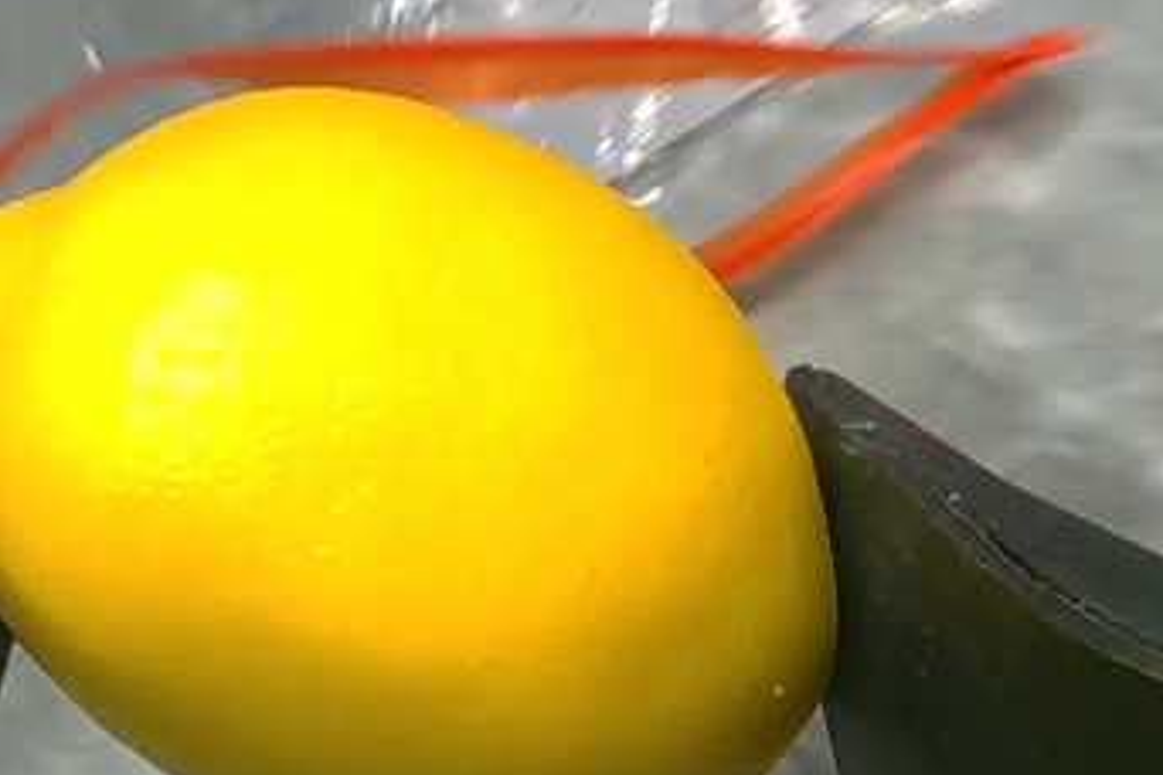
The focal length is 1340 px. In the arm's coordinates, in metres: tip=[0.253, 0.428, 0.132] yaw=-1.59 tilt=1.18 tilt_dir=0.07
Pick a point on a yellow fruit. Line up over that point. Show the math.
Yellow fruit: pixel (382, 470)
Spot straight below the gripper: (411, 400)
Gap right in the picture ≈ 0.010 m (measured parallel to the ground, though from here the point appears left of the landing spot)
Gap up in the picture ≈ -0.014 m
Picture right, in the arm's axes = (cos(yaw), sin(yaw)) = (cos(-1.59), sin(-1.59)) = (-0.019, -1.000)
Picture up, in the arm's axes = (-sin(yaw), cos(yaw)) = (1.000, -0.019)
Move = gap right · picture right + gap up · picture up = 0.010 · (-0.019, -1.000) + (-0.014) · (1.000, -0.019) = (-0.014, -0.010) m
New position = tip + move = (0.253, 0.428) + (-0.014, -0.010) = (0.239, 0.418) m
Distance to move = √((-0.014)² + (-0.010)²) = 0.017 m
Lined up to begin with (within 0.02 m)? 0.017 < 0.02, so yes
